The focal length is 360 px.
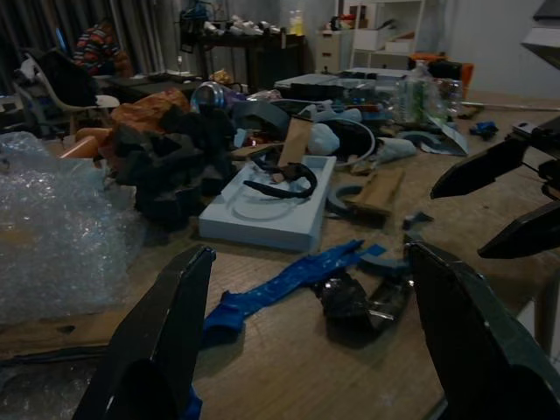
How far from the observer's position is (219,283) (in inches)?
11.05

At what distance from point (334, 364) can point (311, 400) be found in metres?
0.03

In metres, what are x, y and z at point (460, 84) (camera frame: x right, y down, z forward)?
(0.305, -0.213, 0.610)

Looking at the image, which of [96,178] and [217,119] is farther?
[217,119]

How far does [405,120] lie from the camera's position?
608 mm

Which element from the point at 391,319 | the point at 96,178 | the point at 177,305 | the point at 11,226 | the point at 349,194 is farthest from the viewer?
the point at 349,194

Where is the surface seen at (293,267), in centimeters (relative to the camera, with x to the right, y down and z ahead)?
(0.8, 4.8, 28.9)

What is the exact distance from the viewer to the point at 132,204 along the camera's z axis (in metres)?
0.33

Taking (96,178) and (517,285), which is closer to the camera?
(517,285)

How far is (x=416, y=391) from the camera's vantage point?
0.647 ft

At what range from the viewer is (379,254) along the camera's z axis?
0.31 m

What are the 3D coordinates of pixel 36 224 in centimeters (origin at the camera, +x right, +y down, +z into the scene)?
(-14.3, 1.0, 20.3)

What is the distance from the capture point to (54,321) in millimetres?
223

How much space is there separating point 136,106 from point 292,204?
0.922 ft

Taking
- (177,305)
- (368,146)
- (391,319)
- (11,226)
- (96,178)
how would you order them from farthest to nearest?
(368,146), (96,178), (391,319), (11,226), (177,305)

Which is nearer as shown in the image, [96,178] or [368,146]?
[96,178]

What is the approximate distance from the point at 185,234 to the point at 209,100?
0.29 m

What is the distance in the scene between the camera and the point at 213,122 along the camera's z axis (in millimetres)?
420

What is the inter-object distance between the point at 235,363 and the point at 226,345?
0.052ft

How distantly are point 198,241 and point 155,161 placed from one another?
0.283 feet

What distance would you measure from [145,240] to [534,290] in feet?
1.07

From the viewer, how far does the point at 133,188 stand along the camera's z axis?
33.6 cm

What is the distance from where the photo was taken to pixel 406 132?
563mm
